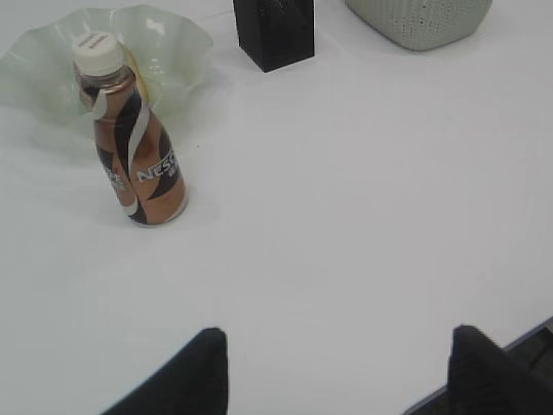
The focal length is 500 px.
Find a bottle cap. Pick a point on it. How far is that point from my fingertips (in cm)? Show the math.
Where the fingertips would meet: pixel (338, 363), depth: about 12.0 cm
Bottle cap: pixel (99, 57), depth: about 34.1 cm
Forward = object depth - fingertip depth = 34.1 - 12.0 = 22.1 cm
Right of the fingertips: about -15.7 cm
Down from the fingertips: about -14.8 cm
Straight-line distance = sqrt(forward^2 + right^2 + down^2) = sqrt(22.1^2 + (-15.7)^2 + (-14.8)^2) = 30.9 cm
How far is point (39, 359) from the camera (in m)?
0.380
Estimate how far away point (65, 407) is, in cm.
35.8
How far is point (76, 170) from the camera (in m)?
0.506
